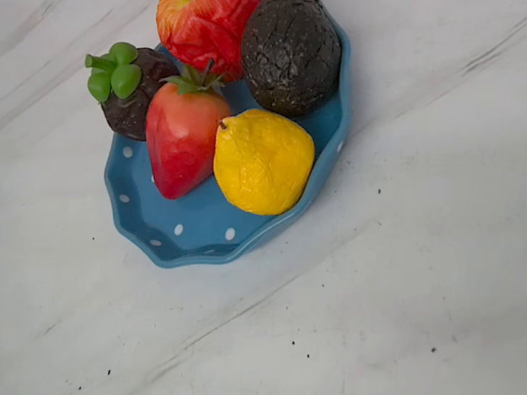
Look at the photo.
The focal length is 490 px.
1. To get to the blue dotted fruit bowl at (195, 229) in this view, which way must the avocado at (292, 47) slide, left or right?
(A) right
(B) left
B
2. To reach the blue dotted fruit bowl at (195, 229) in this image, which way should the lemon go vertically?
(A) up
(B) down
B
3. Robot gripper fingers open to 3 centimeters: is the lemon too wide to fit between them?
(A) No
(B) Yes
B
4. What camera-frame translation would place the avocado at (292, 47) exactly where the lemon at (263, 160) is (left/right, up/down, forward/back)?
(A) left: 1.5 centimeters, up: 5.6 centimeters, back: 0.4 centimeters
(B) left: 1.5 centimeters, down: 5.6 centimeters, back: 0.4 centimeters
B
